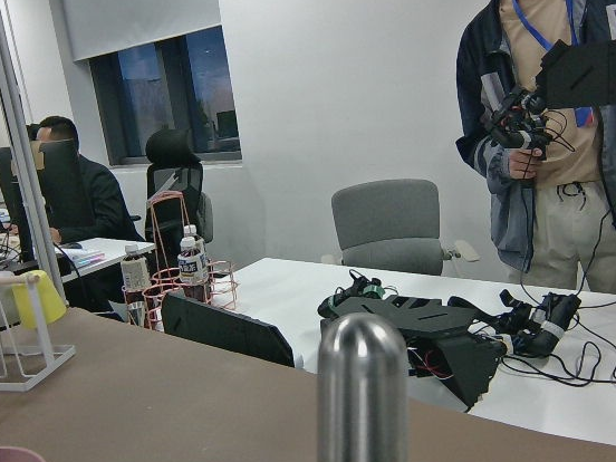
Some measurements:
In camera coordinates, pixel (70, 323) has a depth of 1.10 meters.
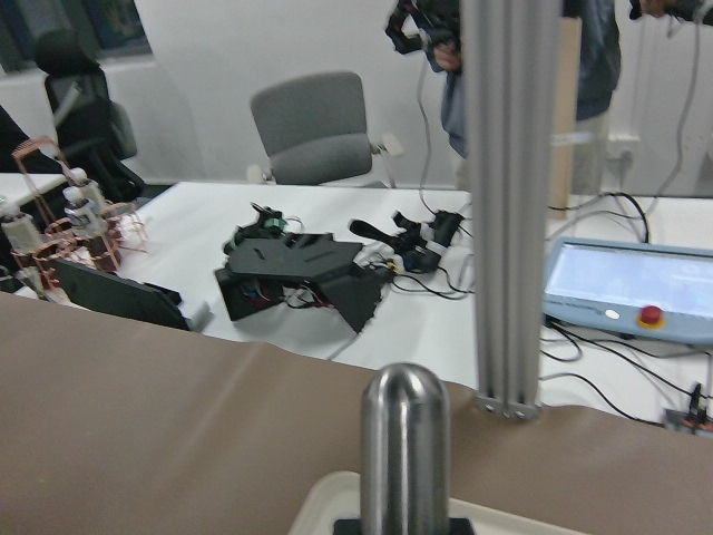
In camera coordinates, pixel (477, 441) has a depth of 0.55 meters.
